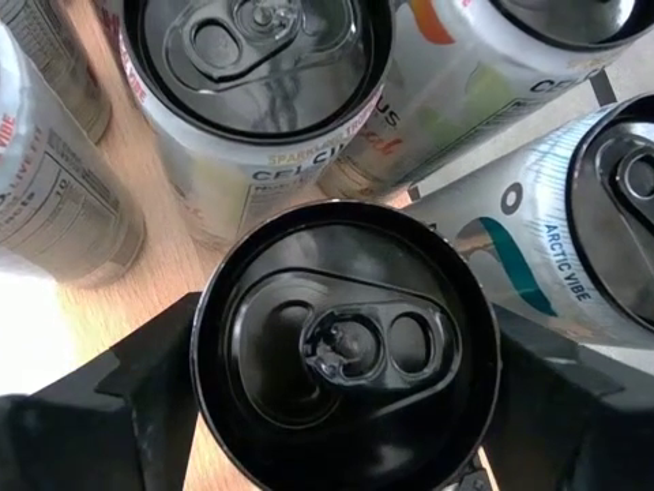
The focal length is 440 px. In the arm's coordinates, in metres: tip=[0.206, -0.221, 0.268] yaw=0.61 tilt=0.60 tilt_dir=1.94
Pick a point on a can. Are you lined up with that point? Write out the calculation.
Can: at (345, 343)
Where the gripper would land if it went straight down: (323, 320)
Offset right in the image ≈ -0.004 m
Offset up in the image ≈ -0.006 m
Image right, in the arm's axes = (cos(yaw), sin(yaw)) = (cos(0.61), sin(0.61)) = (0.820, 0.573)
Image up, in the arm's axes = (-sin(yaw), cos(yaw)) = (-0.573, 0.820)
Move = offset right * image right + offset up * image up = -0.004 * (0.820, 0.573) + (-0.006) * (-0.573, 0.820) = (0.000, -0.007) m
Goal = tip + move = (0.206, -0.221) + (0.000, -0.007) = (0.206, -0.228) m
Length of the move = sqrt(0.000^2 + (-0.007)^2) = 0.007 m
Lined up (within 0.02 m)? 0.007 < 0.02, so yes
